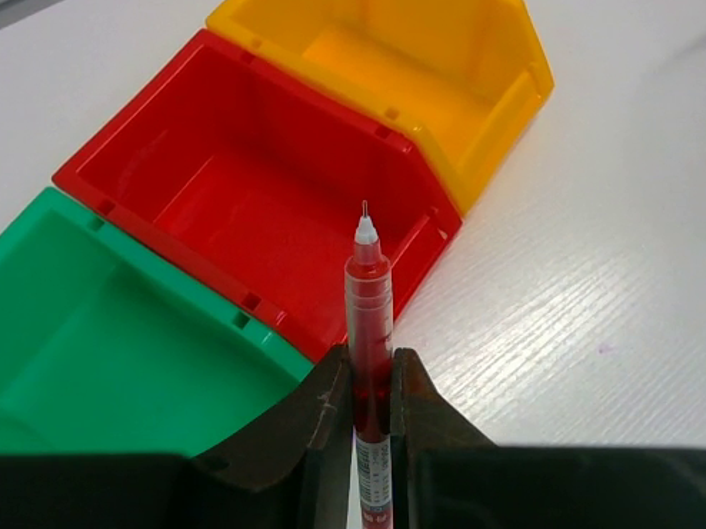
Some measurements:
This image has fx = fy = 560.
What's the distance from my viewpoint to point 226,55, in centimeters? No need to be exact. 32 cm.
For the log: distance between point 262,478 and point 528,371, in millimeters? 278 mm.
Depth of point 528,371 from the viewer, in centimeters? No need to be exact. 32 cm.
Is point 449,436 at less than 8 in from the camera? Yes.
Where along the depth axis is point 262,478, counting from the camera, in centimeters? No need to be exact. 7 cm.
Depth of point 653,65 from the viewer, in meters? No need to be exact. 0.40 m.
